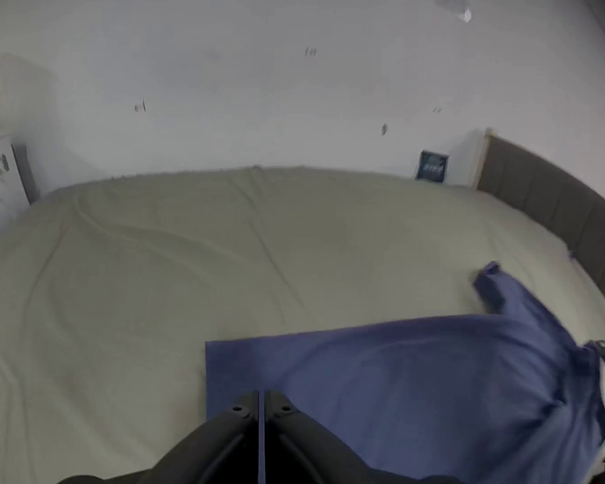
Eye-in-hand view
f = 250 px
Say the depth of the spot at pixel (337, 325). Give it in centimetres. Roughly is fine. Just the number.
31
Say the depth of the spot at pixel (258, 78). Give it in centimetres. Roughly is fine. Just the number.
85
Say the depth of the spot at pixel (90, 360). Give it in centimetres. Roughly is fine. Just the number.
20
